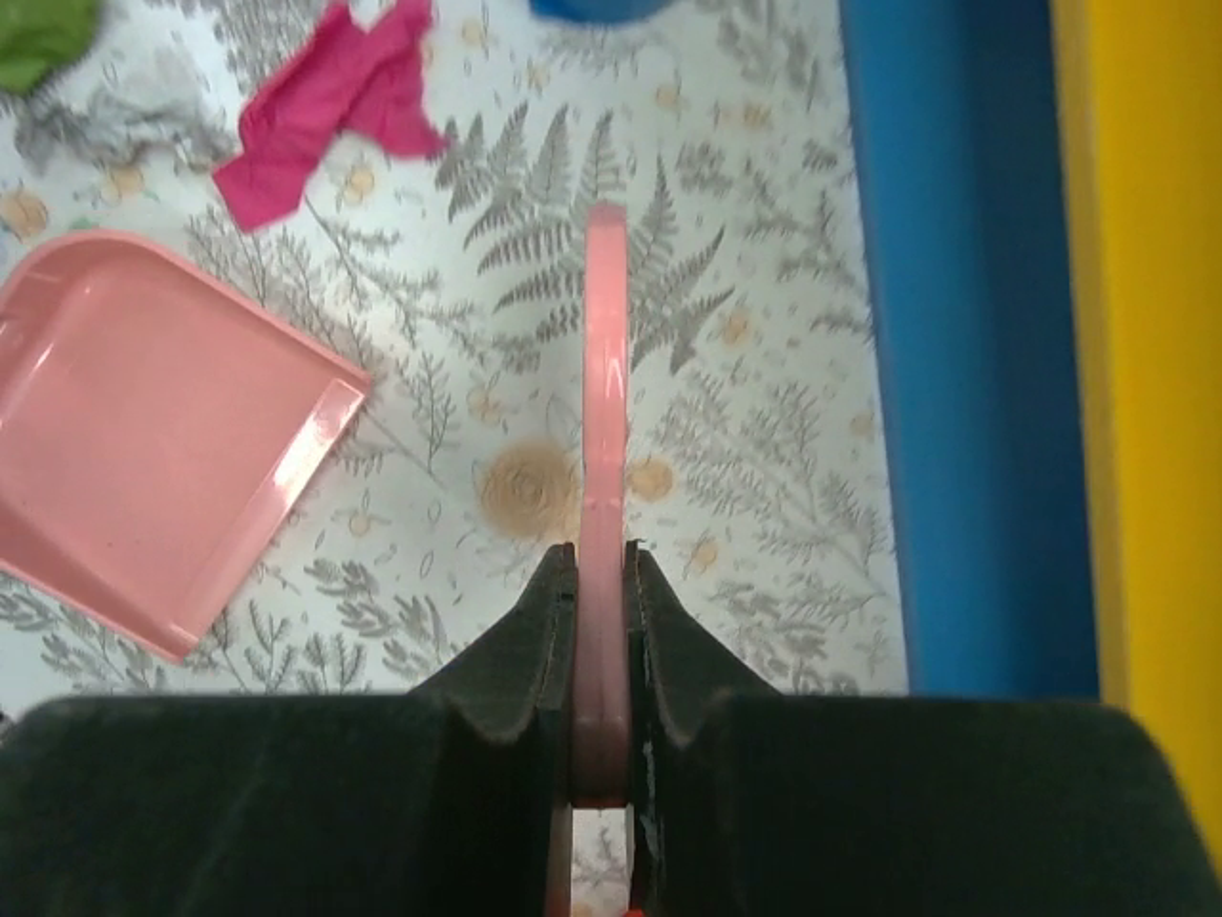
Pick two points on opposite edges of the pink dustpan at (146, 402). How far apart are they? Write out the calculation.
Physical size ~ 14.5 cm
Edge pixels: (36, 585), (219, 283)
Apparent size = sqrt((219 - 36)**2 + (585 - 283)**2) = 353 px
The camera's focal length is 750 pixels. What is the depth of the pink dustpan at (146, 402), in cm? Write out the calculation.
Distance from the camera = focal length * physical size / apparent size = 750 * 14.5 / 353 = 30.8 cm
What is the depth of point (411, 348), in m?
0.332
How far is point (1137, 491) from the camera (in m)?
0.227
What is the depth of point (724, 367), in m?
0.352
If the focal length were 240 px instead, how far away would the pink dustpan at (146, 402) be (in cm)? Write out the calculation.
Distance from the camera = focal length * physical size / apparent size = 240 * 14.5 / 353 = 9.9 cm
